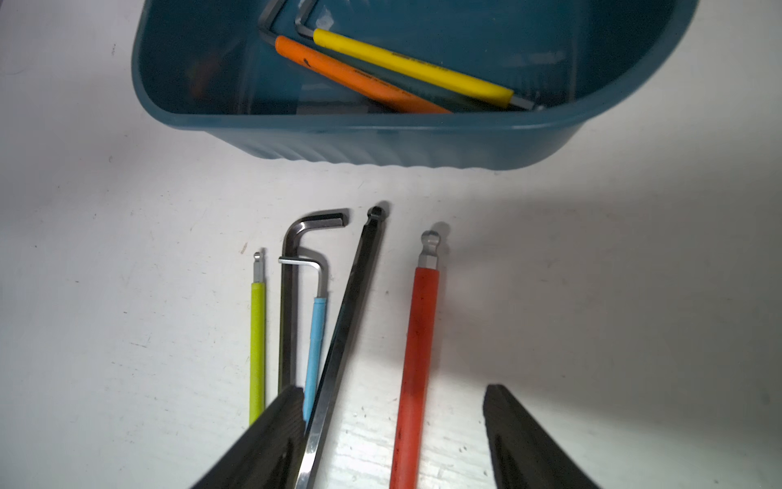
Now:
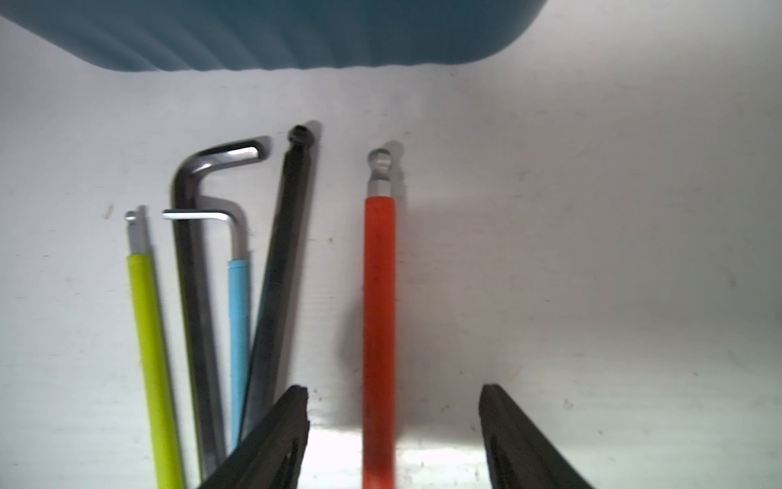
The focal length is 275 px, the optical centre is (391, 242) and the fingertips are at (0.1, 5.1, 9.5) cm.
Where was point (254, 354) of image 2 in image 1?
[325, 371]
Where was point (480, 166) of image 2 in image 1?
[513, 251]
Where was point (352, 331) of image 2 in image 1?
[395, 366]
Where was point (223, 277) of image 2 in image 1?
[309, 307]
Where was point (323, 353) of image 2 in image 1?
[372, 380]
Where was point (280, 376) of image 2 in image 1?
[340, 392]
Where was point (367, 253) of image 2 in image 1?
[413, 309]
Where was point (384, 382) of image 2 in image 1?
[415, 415]
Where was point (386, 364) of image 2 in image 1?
[418, 400]
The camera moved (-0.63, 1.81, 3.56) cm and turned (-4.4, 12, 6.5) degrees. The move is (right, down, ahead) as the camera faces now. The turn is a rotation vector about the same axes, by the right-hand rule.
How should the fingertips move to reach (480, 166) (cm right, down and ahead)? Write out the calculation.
Same point in image 1: (513, 251)
Lens distortion: small, but non-square pixels can throw off triangulation
Depth ≈ 12.0 cm
Right of the camera ≈ 3.9 cm
Down from the camera ≈ -3.1 cm
Offset = (right, down, depth) − fingertips = (3.9, -3.1, 12.0) − (0.1, 5.1, 9.5) = (3.8, -8.2, 2.5) cm
Between the fingers? no
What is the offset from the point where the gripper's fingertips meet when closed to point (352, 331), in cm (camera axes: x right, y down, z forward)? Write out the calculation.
Same point in image 1: (395, 366)
Lens distortion: small, but non-square pixels can throw off triangulation
Depth ≈ 11.8 cm
Right of the camera ≈ -1.7 cm
Down from the camera ≈ 3.6 cm
Offset = (right, down, depth) − fingertips = (-1.7, 3.6, 11.8) − (0.1, 5.1, 9.5) = (-1.8, -1.5, 2.3) cm
Between the fingers? no
